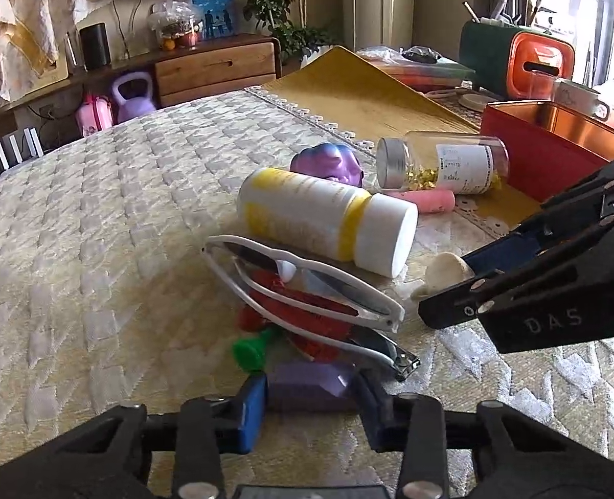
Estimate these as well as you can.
Relative to the camera, the spot at pixel x=390, y=217 sits at a depth of 7.8 in.
The spot at pixel x=114, y=69 appears at a camera distance of 51.2 in.
From the look of it, the spot at pixel x=320, y=12 is 63.2 in from the camera.
Between the spot at pixel x=320, y=12 and the spot at pixel x=114, y=69, the distance is 38.7 in.
Measured point to point, the spot at pixel x=22, y=251 and the spot at pixel x=199, y=410 are 11.3 in apart.
Of the spot at pixel x=22, y=251 and the spot at pixel x=483, y=81, the camera is closer to the spot at pixel x=22, y=251.
